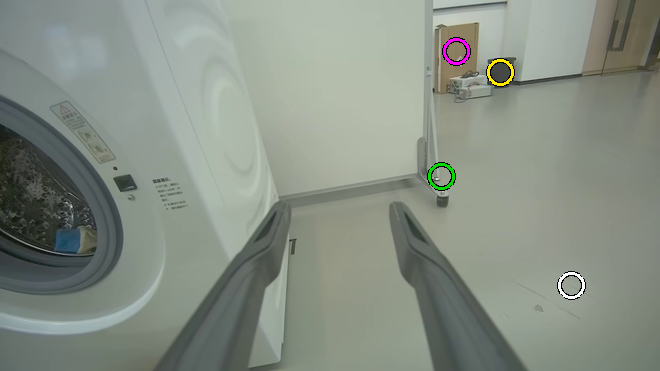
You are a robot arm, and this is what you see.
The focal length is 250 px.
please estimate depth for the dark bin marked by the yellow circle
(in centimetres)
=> 274.3 cm
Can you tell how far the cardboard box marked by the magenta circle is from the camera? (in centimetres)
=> 280.8 cm
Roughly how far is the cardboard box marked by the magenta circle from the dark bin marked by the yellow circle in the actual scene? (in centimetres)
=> 53.8 cm
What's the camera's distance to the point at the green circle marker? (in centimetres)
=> 120.7 cm
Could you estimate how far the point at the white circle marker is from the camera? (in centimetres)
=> 59.6 cm
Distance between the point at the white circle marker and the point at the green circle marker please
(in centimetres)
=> 67.8 cm
